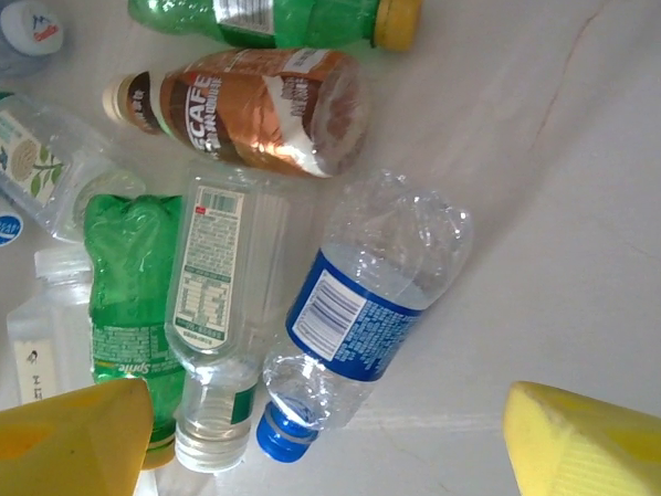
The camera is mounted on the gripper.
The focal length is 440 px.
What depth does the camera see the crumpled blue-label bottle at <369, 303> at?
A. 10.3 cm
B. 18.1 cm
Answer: B.
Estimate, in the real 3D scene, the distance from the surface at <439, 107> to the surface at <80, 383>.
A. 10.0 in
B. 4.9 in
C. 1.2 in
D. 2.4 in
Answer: A.
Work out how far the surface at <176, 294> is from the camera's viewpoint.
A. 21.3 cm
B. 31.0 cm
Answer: A.
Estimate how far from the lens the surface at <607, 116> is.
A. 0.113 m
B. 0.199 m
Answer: B.
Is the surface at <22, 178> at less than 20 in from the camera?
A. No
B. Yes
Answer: B.
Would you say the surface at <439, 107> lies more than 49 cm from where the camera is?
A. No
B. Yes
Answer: A.
